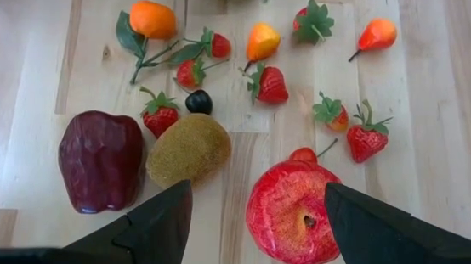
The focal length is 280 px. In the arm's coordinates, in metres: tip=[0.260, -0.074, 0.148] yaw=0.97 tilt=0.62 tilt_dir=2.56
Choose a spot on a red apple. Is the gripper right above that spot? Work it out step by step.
Red apple: at (291, 214)
Going straight down, the gripper lands at: (251, 205)
Offset right in the picture ≈ 0.026 m
Offset up in the picture ≈ -0.006 m
Picture right, in the arm's axes = (cos(yaw), sin(yaw)) = (cos(0.97), sin(0.97)) = (0.565, 0.825)
Picture up, in the arm's axes = (-sin(yaw), cos(yaw)) = (-0.825, 0.565)
Move = offset right * picture right + offset up * picture up = 0.026 * (0.565, 0.825) + (-0.006) * (-0.825, 0.565) = (0.020, 0.018) m
Target = tip + move = (0.260, -0.074) + (0.020, 0.018) = (0.280, -0.056) m
Length of the move = sqrt(0.020^2 + 0.018^2) = 0.027 m
Lined up (within 0.02 m)? 0.027 >= 0.02, so no
